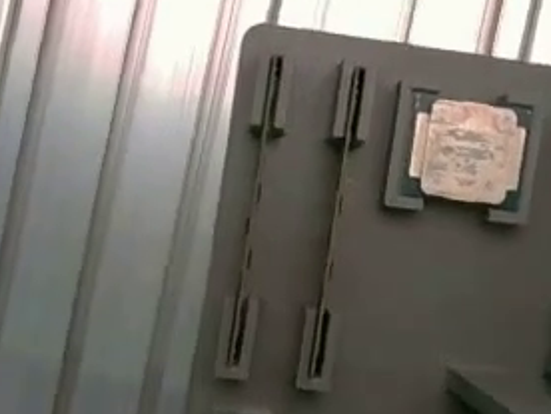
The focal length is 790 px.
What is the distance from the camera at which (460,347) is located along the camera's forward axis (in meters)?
0.366

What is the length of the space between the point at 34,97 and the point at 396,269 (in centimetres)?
18.7

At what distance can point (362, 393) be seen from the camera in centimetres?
36.3

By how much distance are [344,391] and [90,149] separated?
163 millimetres

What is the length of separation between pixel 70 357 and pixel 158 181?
9.3 cm

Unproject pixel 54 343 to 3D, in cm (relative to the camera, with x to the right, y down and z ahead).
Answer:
(-10.5, 6.5, 36.5)

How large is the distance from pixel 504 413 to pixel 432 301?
0.079m

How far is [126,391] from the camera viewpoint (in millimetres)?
367

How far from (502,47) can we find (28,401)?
27.9 centimetres

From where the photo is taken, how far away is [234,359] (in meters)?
0.342

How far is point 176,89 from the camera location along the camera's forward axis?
0.371 metres

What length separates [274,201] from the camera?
364mm

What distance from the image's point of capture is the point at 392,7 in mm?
377

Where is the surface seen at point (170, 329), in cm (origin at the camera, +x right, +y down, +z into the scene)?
(-5.0, 5.8, 36.8)

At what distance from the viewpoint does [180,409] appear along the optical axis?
14.47 inches

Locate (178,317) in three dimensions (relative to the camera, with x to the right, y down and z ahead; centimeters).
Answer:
(-4.6, 5.2, 36.8)

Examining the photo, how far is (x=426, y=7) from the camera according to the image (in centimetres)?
37.7

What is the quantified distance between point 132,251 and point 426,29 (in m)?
0.173
